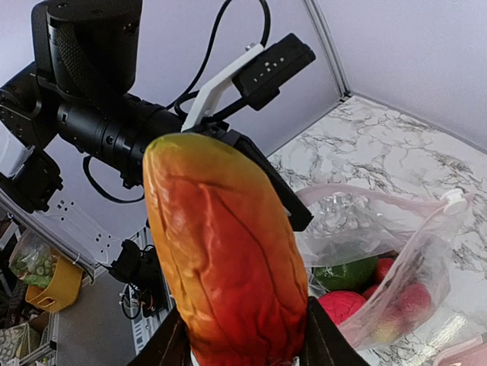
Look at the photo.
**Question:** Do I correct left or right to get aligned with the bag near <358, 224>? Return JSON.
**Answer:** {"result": "right"}

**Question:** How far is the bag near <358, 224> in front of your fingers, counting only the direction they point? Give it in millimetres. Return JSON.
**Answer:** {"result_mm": 298}

